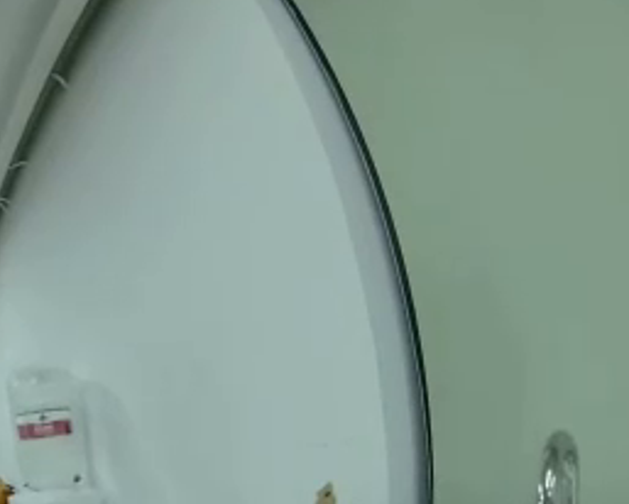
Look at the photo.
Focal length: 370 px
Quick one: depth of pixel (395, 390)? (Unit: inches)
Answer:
The depth is 24.8 inches.
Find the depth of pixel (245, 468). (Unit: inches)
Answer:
Around 26.5 inches.
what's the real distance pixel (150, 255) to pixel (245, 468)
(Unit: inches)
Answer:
About 24.7 inches apart.
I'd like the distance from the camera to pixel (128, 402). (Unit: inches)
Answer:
Roughly 36.7 inches from the viewpoint.
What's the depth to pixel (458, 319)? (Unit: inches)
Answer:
I'd estimate 27.2 inches.
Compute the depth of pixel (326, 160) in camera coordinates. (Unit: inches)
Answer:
Depth: 28.5 inches.
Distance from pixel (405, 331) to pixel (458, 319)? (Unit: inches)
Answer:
It comes to 3.9 inches.
